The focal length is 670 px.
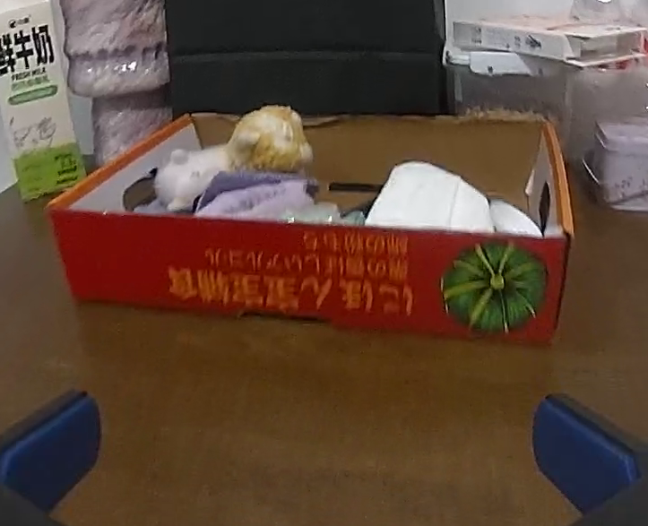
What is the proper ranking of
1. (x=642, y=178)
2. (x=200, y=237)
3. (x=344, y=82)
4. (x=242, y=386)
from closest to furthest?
(x=242, y=386), (x=200, y=237), (x=642, y=178), (x=344, y=82)

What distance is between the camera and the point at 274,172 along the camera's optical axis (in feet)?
1.574

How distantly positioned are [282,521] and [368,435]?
6.5 cm

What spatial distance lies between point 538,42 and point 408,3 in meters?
0.111

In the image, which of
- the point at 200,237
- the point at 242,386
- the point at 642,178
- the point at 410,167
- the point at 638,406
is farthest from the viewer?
the point at 642,178

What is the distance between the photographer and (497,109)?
0.552 metres

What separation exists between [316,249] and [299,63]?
0.256 meters

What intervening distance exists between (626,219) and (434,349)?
0.246m

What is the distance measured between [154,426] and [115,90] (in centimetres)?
39.3

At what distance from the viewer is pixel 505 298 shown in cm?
35.7

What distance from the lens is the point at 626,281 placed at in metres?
0.421

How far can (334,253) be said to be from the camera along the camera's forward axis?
1.218 feet

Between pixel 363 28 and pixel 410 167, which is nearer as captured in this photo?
pixel 410 167

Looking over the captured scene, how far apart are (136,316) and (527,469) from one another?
26.1cm

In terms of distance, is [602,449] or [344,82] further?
[344,82]

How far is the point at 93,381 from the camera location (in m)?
0.363

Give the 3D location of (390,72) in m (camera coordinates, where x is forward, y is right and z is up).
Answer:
(0.547, 0.056, 0.161)

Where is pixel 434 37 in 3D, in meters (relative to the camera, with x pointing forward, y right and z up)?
(0.523, 0.091, 0.186)

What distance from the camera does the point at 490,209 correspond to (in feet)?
1.394

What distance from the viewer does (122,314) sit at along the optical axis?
426 millimetres

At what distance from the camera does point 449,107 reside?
562 millimetres

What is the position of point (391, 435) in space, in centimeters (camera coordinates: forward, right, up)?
(31.3, 3.2, -8.3)
